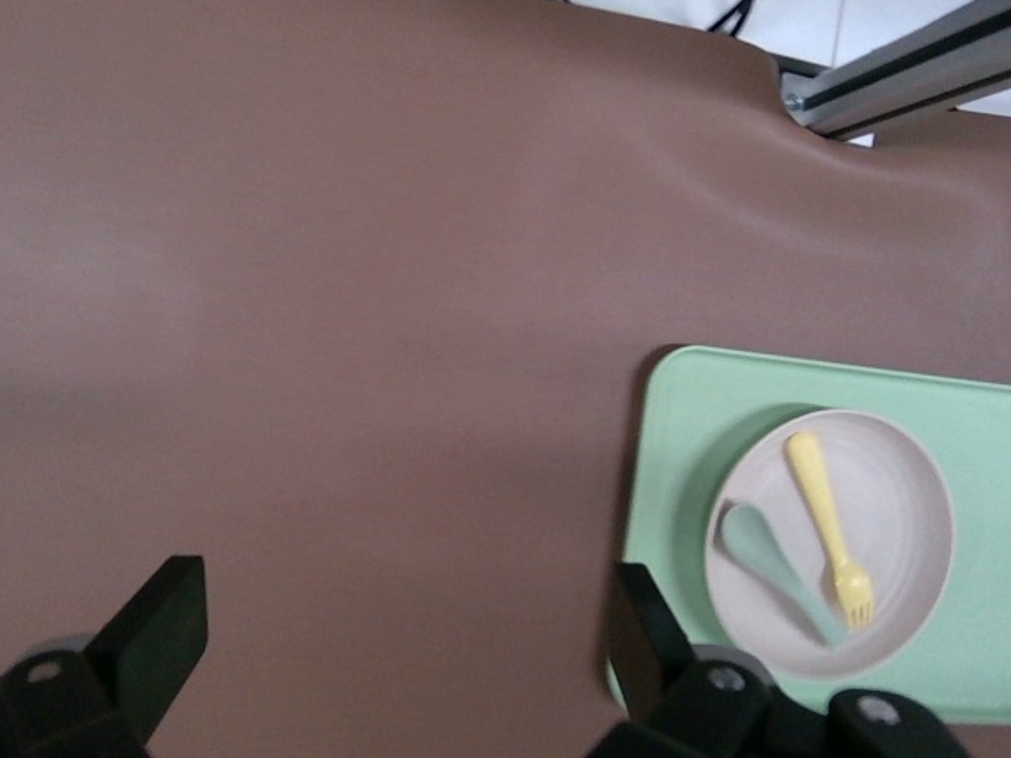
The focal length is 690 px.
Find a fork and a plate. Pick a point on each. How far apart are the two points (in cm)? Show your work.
Fork: at (829, 526), depth ≈ 49.0 cm
Plate: at (909, 493), depth ≈ 50.0 cm
Offset in the image plane ≈ 6.8 cm
Depth offset = 50.0 − 49.0 = 1.0 cm
Total distance = √(offset in the image plane² + depth offset²) = √(6.8² + 1.0²) = 6.9 cm
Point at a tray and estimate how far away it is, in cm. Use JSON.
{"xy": [675, 440], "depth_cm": 48.1}
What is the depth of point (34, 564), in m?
0.41
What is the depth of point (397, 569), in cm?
45.3
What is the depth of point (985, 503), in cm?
52.6
